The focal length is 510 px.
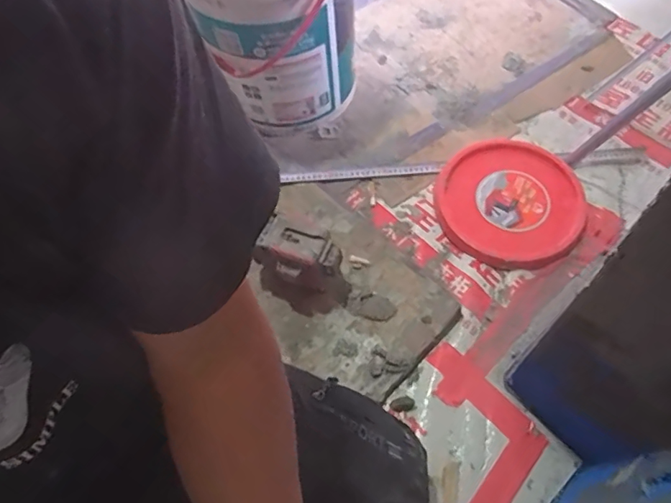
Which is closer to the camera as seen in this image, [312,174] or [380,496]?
[380,496]

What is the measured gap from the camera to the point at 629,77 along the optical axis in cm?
107.9

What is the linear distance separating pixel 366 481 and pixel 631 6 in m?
1.403

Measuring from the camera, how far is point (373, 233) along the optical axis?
91.4cm

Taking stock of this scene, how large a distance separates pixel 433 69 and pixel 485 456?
0.832 meters

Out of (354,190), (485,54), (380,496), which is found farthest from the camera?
(485,54)

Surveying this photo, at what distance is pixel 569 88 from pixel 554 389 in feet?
2.458

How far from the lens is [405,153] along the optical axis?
39.98 inches

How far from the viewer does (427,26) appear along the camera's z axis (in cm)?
124.2

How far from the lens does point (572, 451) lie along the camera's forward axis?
0.726 metres

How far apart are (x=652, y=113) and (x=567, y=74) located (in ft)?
0.650

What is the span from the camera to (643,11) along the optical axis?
4.245 feet

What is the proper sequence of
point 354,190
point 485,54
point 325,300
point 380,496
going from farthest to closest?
point 485,54 → point 354,190 → point 325,300 → point 380,496

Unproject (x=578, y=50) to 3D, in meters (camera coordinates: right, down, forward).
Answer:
(0.555, -0.459, 1.131)

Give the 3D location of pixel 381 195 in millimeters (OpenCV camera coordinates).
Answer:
(88, -107, 967)

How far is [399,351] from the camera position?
0.800m

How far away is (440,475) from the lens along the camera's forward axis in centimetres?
71.6

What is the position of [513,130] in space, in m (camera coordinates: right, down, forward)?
(0.375, -0.256, 1.055)

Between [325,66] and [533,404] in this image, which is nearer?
[533,404]

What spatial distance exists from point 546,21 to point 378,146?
2.007 ft

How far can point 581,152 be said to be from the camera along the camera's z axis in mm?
951

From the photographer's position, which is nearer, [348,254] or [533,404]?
[533,404]
